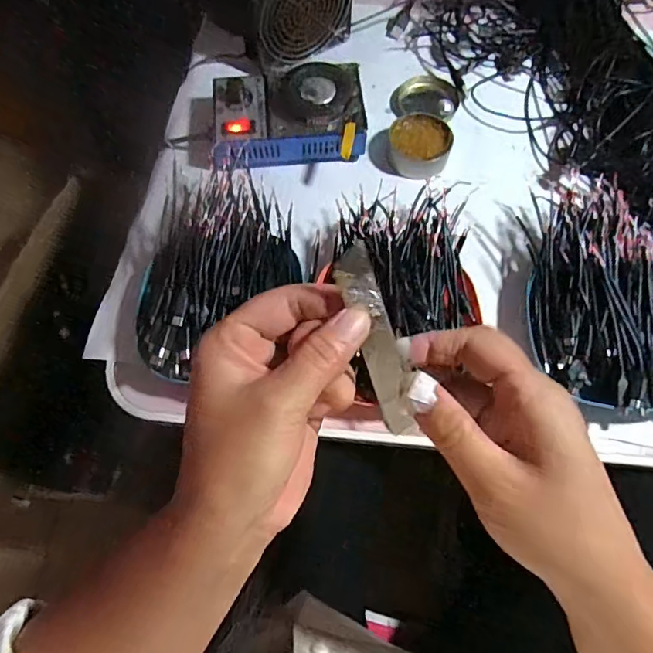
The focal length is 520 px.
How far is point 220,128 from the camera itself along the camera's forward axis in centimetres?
49.4

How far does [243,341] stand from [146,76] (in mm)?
666

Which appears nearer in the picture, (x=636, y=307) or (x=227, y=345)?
(x=227, y=345)

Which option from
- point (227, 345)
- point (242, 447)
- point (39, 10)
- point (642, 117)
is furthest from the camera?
point (39, 10)

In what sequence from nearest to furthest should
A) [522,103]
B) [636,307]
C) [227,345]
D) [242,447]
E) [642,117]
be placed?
[242,447]
[227,345]
[636,307]
[642,117]
[522,103]

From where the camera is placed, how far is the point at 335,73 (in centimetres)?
49.8

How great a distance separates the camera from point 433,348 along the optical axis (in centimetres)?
26.7

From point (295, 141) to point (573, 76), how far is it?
0.317 metres

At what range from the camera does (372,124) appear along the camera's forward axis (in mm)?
546

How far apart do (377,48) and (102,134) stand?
0.441 m

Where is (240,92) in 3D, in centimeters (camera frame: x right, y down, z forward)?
(-8.4, -22.9, 49.8)

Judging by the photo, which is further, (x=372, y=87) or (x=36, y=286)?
(x=36, y=286)

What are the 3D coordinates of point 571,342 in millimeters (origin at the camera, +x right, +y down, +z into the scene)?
(193, 12, 418)

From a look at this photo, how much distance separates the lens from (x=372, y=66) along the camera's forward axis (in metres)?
0.580

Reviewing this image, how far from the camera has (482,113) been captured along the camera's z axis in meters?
0.549

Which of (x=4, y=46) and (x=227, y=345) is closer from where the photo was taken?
(x=227, y=345)

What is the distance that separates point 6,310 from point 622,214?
75.7 cm

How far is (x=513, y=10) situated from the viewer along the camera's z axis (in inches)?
22.70

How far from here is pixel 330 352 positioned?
0.230m

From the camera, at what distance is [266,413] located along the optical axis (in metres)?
0.220

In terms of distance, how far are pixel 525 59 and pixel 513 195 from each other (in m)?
0.182

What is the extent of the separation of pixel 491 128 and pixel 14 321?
69.2cm

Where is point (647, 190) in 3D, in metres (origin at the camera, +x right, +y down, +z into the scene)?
(0.285, -0.121, 0.464)
